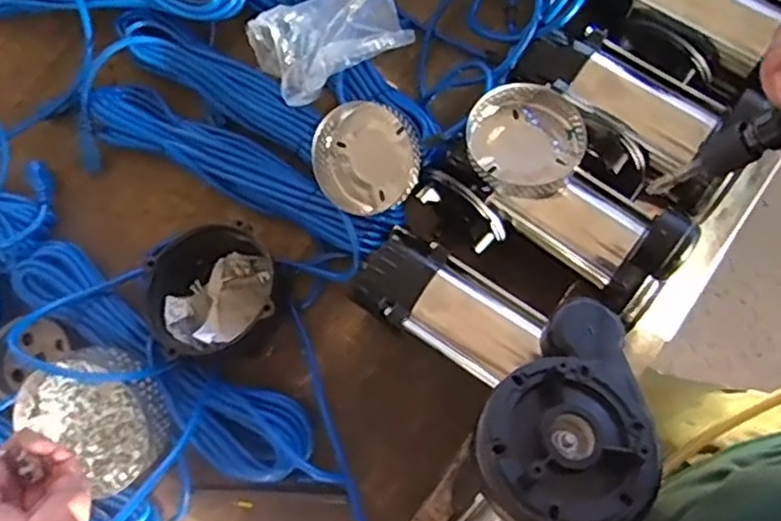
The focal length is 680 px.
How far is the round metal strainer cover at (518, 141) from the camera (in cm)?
63.0
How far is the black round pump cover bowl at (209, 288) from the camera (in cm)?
67.5
